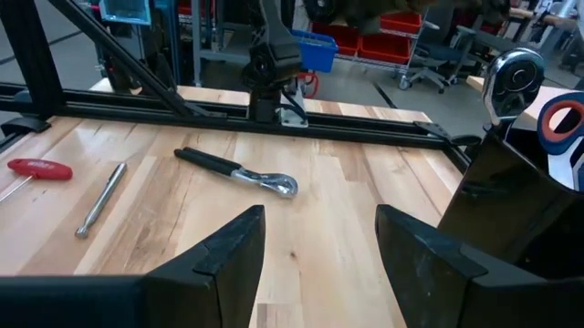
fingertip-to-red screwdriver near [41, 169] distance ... 16.7 inches
